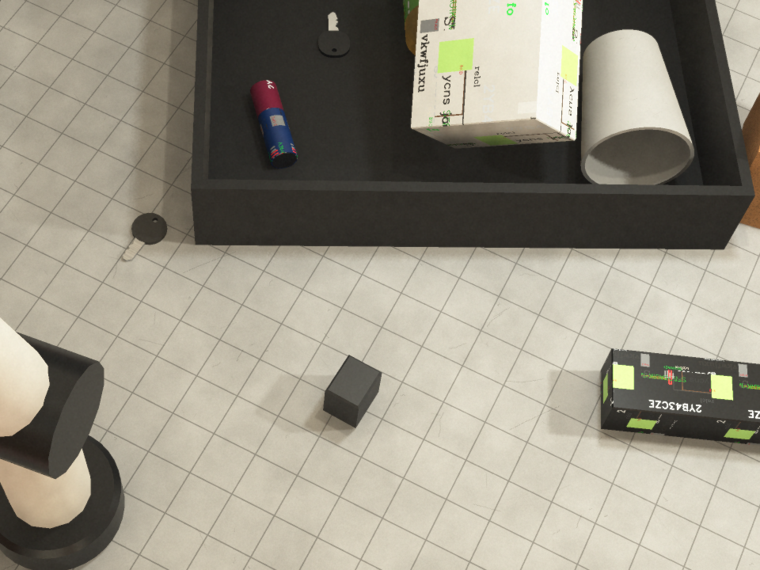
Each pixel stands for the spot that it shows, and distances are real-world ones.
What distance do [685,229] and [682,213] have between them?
0.023 m

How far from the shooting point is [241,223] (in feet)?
3.204

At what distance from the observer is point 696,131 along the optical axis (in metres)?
1.077

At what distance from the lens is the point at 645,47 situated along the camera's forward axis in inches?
40.52

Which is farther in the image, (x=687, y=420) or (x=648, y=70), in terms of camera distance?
(x=648, y=70)

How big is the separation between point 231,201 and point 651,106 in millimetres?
313

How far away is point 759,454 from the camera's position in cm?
95.2

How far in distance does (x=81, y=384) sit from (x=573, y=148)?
0.490 meters

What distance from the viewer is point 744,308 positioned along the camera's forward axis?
1010 millimetres

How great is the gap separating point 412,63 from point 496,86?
0.167 meters

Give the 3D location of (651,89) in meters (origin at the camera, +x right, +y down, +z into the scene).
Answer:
(0.201, -0.145, 1.001)

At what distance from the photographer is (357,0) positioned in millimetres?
1124

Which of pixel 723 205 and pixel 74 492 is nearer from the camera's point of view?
pixel 74 492

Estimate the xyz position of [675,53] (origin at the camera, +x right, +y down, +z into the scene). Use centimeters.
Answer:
(24.5, -19.2, 112.2)

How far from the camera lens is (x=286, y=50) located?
1093 millimetres

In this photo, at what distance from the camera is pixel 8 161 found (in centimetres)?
102.3

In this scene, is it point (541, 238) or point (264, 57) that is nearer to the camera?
point (541, 238)
